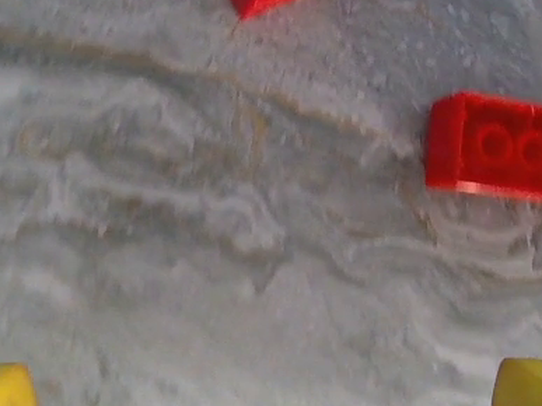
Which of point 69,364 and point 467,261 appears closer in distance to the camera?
point 69,364

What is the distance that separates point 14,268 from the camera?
0.549ft

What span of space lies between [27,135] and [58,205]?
0.078 feet

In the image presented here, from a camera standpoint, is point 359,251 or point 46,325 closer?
point 46,325

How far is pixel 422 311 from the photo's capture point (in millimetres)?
204

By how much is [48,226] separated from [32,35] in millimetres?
60

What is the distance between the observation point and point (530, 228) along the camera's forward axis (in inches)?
8.51

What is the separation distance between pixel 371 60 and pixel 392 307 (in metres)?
0.09

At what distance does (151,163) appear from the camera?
0.585ft

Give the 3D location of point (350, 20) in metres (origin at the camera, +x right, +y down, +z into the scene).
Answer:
(0.029, -0.066, 0.197)

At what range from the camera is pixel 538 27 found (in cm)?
21.7

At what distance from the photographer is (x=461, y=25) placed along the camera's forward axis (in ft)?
0.68

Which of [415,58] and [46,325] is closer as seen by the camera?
[46,325]

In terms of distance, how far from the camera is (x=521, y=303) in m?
0.21

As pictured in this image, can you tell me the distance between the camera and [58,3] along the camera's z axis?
0.559ft

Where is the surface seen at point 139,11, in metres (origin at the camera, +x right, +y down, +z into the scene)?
(-0.043, -0.063, 0.177)

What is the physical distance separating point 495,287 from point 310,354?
0.252ft

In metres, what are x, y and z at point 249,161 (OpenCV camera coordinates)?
(-0.007, -0.014, 0.187)

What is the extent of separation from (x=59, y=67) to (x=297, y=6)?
0.08 m

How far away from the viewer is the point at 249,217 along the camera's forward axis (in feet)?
0.61
